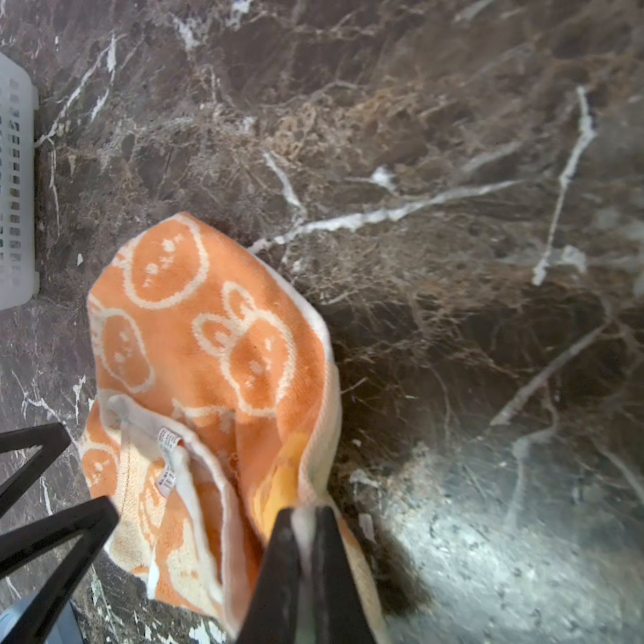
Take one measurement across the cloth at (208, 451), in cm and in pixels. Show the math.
Physical size: about 18.2 cm
Opposite edges: (200, 612), (221, 233)
Size in pixels = sqrt((221 - 200)^2 + (612 - 233)^2) = 380 px
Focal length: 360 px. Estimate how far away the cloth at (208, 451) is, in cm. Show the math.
Depth = focal length * physical size / size in pixels = 360 * 18.2 / 380 = 17.2 cm
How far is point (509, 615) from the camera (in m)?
0.13
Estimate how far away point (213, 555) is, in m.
0.17
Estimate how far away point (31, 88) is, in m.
0.32
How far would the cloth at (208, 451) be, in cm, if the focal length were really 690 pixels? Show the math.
Depth = focal length * physical size / size in pixels = 690 * 18.2 / 380 = 33.0 cm
